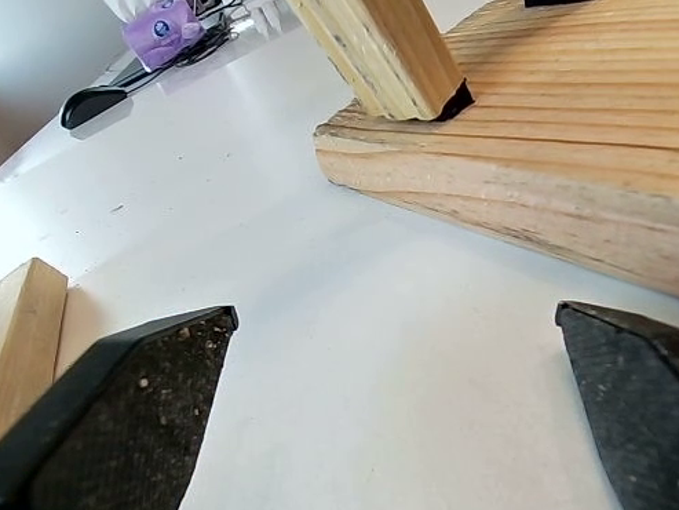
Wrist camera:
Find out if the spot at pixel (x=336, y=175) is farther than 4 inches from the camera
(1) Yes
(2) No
1
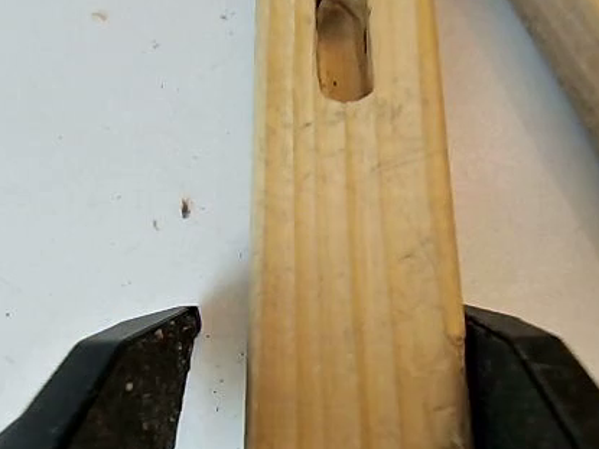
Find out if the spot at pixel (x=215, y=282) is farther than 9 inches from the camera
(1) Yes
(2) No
2
